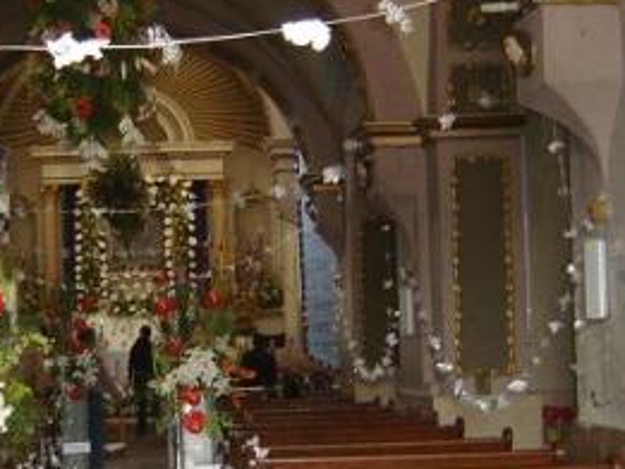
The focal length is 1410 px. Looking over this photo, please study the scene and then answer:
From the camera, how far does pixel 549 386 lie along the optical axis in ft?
34.1

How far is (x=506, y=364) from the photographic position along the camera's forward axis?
10.4 m

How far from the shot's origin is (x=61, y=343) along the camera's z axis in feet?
36.3

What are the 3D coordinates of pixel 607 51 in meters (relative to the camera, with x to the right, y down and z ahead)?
(1.34, -0.83, 6.82)

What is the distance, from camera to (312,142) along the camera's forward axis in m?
14.9

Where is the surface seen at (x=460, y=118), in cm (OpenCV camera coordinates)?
(105, -82, 1046)

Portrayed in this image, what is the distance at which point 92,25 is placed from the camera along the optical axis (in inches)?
339

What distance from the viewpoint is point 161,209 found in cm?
2188

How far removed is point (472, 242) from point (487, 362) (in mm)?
873

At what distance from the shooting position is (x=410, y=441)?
7.72 meters

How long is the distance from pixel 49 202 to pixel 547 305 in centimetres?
1304

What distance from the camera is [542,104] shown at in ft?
22.9

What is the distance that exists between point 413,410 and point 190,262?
1109 cm

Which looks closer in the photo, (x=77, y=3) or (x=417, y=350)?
(x=77, y=3)

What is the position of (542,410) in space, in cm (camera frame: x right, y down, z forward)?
(159, 123, 1002)

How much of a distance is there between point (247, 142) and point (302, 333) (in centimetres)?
355

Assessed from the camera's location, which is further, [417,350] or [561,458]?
[417,350]

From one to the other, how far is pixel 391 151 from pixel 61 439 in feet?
11.7

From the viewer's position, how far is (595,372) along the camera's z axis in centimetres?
718

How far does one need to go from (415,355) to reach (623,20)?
193 inches

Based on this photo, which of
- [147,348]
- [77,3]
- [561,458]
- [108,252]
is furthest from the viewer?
[108,252]

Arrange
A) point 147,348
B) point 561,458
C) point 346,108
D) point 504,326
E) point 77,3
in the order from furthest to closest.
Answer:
point 147,348
point 346,108
point 504,326
point 77,3
point 561,458

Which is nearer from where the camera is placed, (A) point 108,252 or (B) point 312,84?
(B) point 312,84
